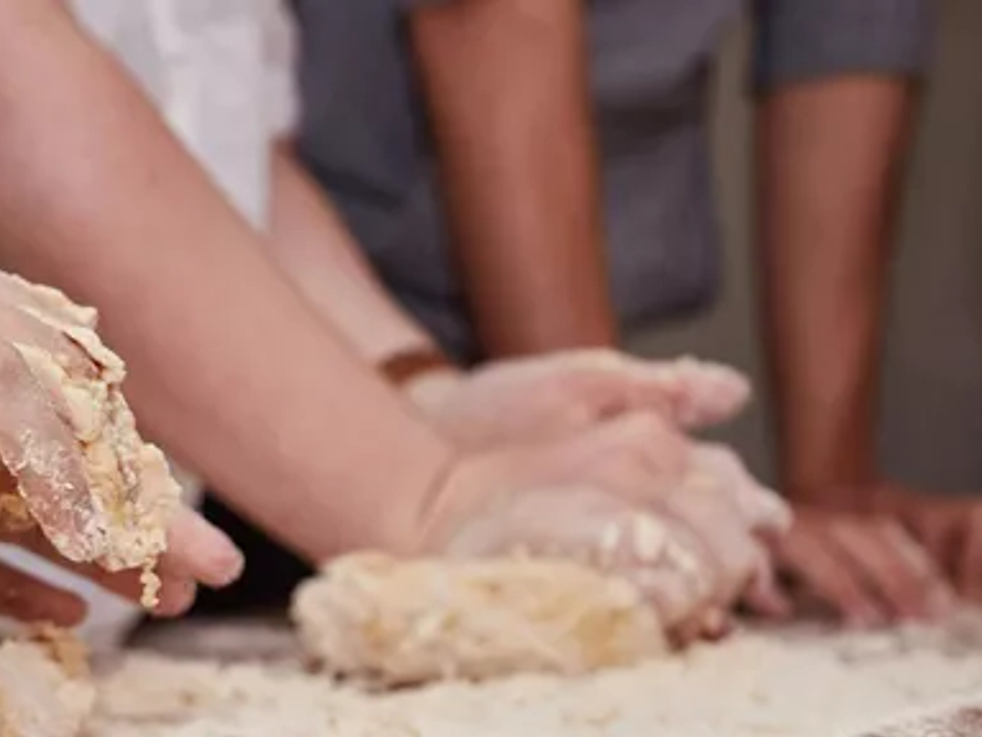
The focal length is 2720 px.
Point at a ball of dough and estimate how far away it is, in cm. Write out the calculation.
Position in the image: (471, 618)
Opposite edges: (292, 615), (658, 623)
Size in pixels = √((658 − 292)² + (623 − 615)²) = 366 px
Physical size ≈ 11.8 cm
Distance from the camera = focal length × physical size / size in pixels = 2720 × 11.8 / 366 = 87.7 cm
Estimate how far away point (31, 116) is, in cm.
78.8
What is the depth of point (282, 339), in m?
0.90
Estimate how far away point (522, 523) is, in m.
0.93
